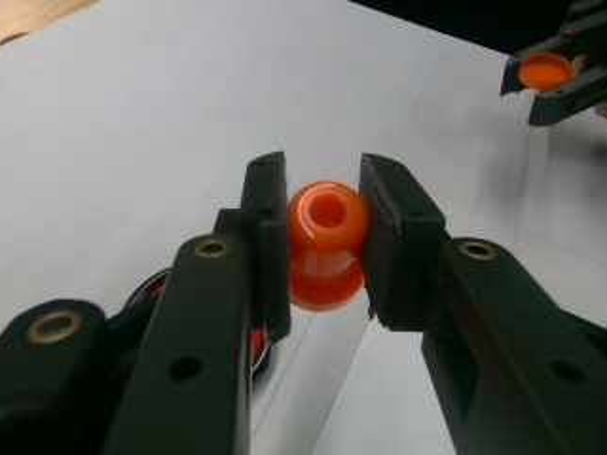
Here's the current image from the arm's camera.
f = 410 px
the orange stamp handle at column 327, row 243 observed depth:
3.7in.
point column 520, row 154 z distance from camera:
12.6in.
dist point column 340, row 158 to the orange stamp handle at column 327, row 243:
7.7in.
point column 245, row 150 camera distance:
10.6in.
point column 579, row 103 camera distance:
9.0in.
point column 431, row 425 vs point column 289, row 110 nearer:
Point column 431, row 425.
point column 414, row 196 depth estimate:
3.3in.
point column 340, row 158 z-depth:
11.1in.
